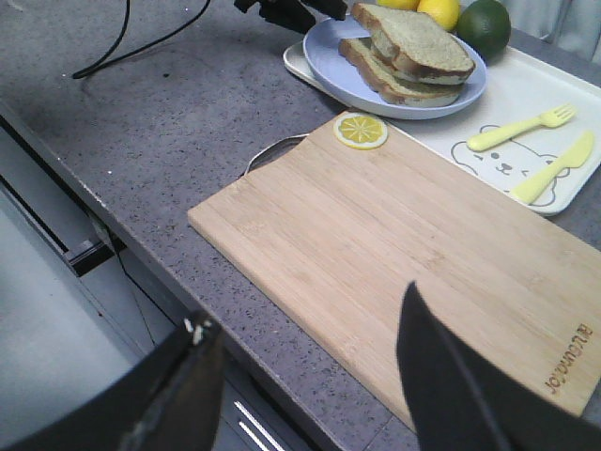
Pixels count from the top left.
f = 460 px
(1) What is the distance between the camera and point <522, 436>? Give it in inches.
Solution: ~2.4 inches
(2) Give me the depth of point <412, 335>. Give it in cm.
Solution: ~10.0 centimetres
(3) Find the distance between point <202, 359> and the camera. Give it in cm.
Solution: ~9.7 centimetres
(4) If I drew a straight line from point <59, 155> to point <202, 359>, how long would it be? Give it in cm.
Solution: ~44.3 centimetres
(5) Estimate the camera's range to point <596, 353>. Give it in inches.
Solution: ~13.7 inches
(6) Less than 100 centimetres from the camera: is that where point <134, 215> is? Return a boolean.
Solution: true
